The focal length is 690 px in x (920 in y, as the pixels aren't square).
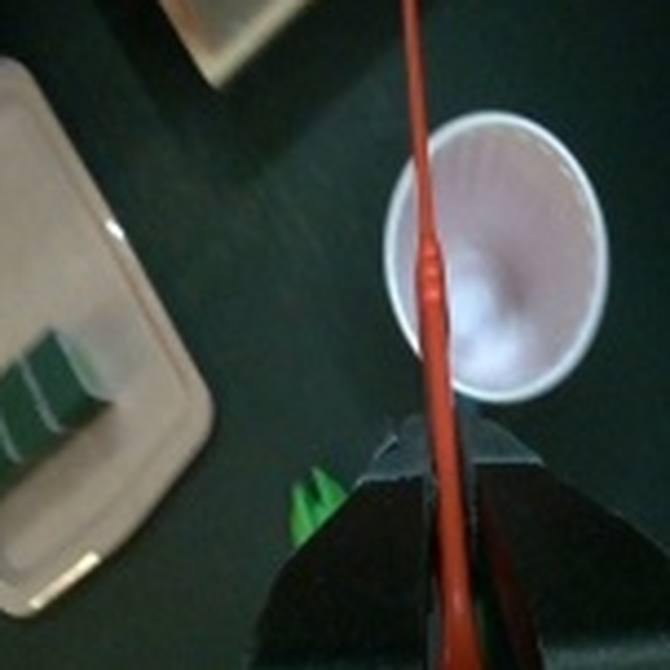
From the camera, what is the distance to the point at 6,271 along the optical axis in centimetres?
37.6

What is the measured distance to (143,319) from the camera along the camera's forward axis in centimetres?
37.0

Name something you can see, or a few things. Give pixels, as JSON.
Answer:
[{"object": "red blade", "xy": [420, 178]}]

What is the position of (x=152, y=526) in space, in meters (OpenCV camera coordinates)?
(-0.093, 0.074, 0.363)

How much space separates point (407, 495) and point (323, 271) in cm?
27.4

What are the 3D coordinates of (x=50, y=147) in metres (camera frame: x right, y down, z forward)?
(-0.148, -0.073, 0.382)

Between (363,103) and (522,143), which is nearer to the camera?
(522,143)

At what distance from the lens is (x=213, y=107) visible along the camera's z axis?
38.5 cm

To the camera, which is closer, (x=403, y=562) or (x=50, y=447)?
(x=403, y=562)

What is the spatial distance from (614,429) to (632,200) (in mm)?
96

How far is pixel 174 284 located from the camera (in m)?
0.376

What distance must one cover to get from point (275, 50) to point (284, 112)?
0.088 feet

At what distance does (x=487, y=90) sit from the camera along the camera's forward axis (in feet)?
1.242

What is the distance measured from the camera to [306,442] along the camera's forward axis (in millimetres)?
364

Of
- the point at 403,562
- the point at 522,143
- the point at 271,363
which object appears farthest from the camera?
the point at 271,363

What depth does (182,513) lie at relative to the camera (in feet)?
1.190

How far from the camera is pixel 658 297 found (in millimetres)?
362

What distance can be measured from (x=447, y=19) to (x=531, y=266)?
118mm
